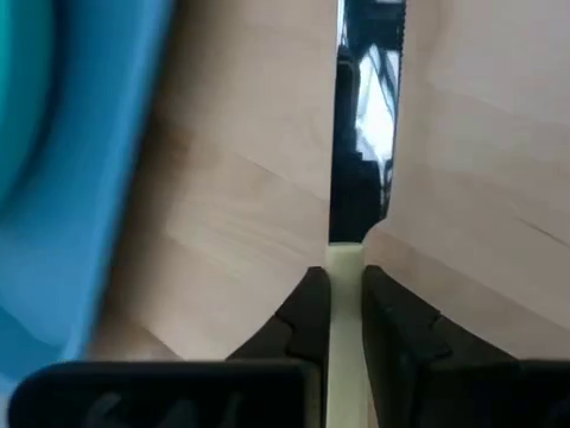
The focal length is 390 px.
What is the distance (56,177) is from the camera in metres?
0.206

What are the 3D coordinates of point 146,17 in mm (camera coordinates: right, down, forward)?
(-47, -68, 134)

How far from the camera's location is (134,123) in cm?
14.4

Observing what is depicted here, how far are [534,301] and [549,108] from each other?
53mm

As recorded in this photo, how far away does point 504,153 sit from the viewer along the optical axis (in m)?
0.105

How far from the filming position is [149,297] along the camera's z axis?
0.598 ft

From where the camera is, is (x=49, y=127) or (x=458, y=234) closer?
(x=458, y=234)

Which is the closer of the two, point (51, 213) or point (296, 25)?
point (296, 25)

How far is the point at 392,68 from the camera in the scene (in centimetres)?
9.7

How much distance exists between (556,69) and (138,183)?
164 mm

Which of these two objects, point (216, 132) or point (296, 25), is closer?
point (296, 25)

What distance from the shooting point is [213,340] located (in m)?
0.164

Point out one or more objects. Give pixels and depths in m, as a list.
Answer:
- knife (367, 107): 0.098 m

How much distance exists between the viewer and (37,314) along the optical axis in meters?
0.226

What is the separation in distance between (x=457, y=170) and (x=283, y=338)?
0.077 meters

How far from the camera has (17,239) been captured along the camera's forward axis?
0.231m

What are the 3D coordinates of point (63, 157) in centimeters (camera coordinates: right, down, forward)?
(-11.2, -2.9, 20.0)

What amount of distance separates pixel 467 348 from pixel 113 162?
0.444 ft
